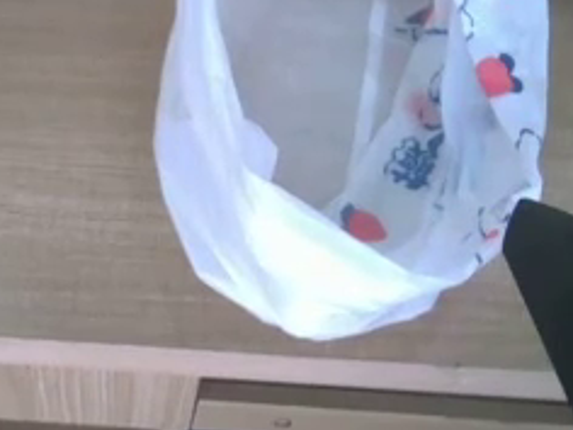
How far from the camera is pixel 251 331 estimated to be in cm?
40.1

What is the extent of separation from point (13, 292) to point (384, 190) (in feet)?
0.697

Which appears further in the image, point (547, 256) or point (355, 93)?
point (355, 93)

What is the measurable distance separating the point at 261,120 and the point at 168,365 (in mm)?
165

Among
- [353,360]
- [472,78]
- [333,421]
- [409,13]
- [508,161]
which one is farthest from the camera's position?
[409,13]

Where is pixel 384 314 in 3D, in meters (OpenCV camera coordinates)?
(0.039, 0.043, 0.352)

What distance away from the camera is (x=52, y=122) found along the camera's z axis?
45.6cm

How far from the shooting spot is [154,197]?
0.438 metres

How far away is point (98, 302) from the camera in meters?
0.393

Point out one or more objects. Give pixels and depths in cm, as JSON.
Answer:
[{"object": "bag", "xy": [360, 83], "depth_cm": 51.8}]

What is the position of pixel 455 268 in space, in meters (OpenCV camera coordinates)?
(0.070, 0.024, 0.368)

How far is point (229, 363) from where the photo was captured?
0.398m

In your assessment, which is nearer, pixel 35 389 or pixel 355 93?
pixel 35 389

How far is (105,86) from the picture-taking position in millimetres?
481

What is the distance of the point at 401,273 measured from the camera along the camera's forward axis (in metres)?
0.331

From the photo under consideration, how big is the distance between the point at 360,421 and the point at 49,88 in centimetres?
27.9

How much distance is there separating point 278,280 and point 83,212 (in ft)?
0.437

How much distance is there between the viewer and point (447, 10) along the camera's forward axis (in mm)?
493
